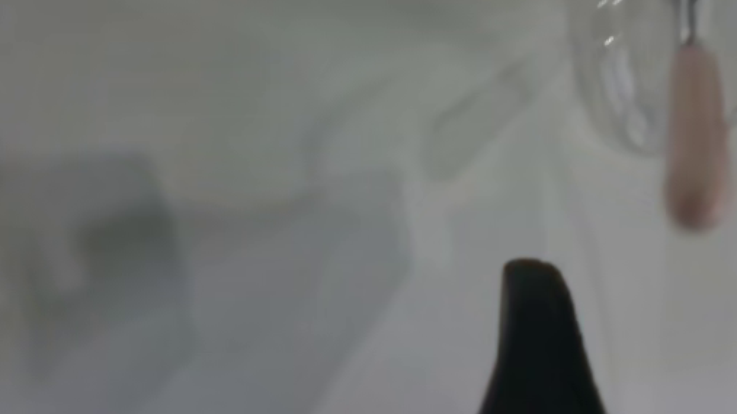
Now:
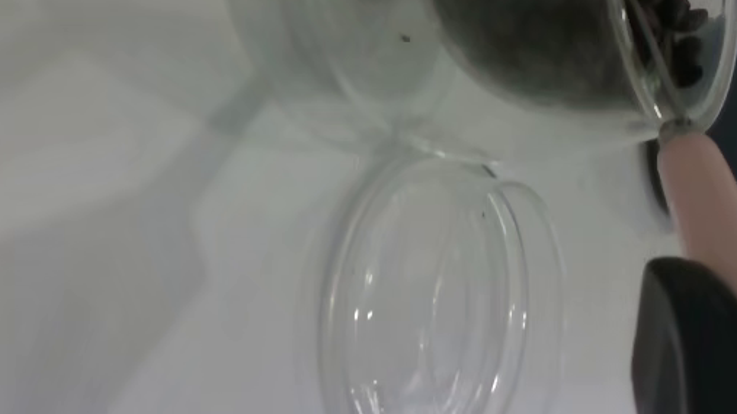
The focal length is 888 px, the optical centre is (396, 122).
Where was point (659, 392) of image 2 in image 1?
on the gripper
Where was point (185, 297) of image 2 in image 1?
out of view
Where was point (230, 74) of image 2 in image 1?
out of view
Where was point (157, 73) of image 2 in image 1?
out of view
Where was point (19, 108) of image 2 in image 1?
out of view
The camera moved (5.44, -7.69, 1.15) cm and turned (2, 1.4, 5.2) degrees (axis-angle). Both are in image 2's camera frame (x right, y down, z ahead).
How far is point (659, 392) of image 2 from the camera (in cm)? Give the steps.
In image 1: it moves with the camera, so can't triangulate
Depth ≈ 11.5 cm
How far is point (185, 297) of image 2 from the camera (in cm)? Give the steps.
In image 1: out of view, so can't triangulate
Depth ≈ 17.8 cm
